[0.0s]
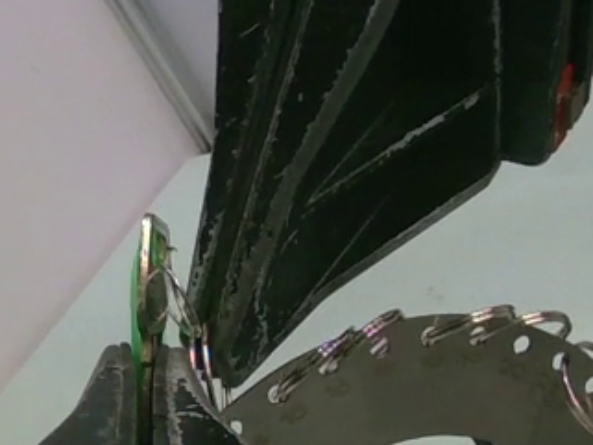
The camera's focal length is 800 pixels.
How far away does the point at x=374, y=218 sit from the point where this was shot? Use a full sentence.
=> From the lens, the point at x=374, y=218 is about 6.9 inches away.
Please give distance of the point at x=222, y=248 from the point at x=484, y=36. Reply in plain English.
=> Straight-line distance, the point at x=222, y=248 to the point at x=484, y=36: 2.5 inches.
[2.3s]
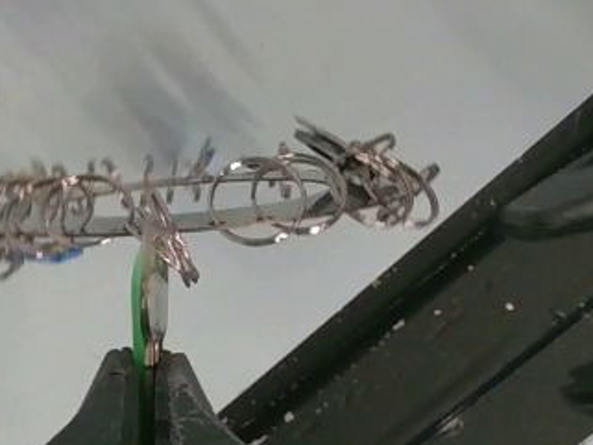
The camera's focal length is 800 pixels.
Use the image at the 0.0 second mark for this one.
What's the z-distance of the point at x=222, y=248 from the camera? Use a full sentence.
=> The camera sees the point at x=222, y=248 at a depth of 6.0 inches.
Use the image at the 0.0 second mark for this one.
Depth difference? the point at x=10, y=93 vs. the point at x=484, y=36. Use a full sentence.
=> Behind the point at x=484, y=36, at a greater camera distance, sits the point at x=10, y=93, by 25.5 inches.
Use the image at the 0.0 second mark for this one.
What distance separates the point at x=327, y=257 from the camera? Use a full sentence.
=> Looking through the camera, the point at x=327, y=257 is about 6.6 inches away.
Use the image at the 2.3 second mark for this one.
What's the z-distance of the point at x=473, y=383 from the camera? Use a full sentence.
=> The distance from the camera to the point at x=473, y=383 comes out to 17.6 inches.
